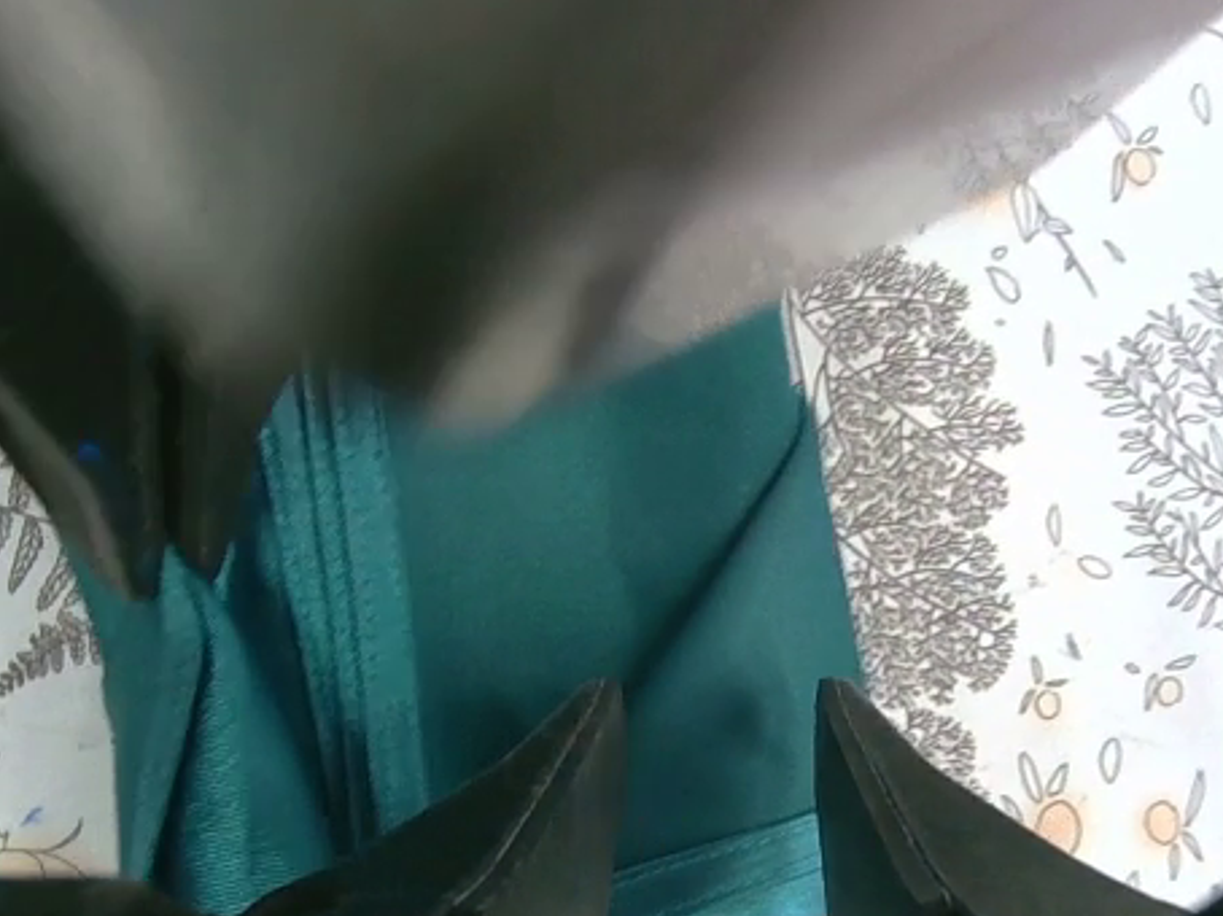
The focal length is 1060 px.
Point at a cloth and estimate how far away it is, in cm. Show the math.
Pixel: (421, 585)
Edge pixels: (115, 724), (848, 616)
Span in pixels = sqrt((848 - 115)**2 + (724 - 616)**2) = 741 px
Real span ~ 12.0 cm
Distance from the camera = focal length * real span / span in pixels = 1060 * 12.0 / 741 = 17.2 cm
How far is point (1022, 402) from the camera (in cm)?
21.1
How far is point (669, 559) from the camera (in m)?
0.185
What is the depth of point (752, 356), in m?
0.192
